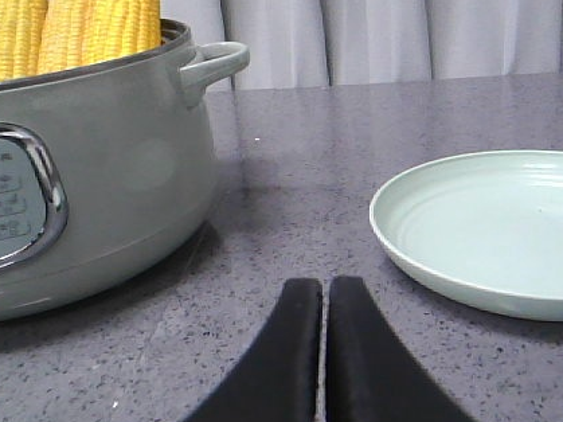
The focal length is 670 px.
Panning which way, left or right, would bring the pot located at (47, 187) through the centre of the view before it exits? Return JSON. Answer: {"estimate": "left"}
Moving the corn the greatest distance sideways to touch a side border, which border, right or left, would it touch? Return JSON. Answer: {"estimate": "right"}
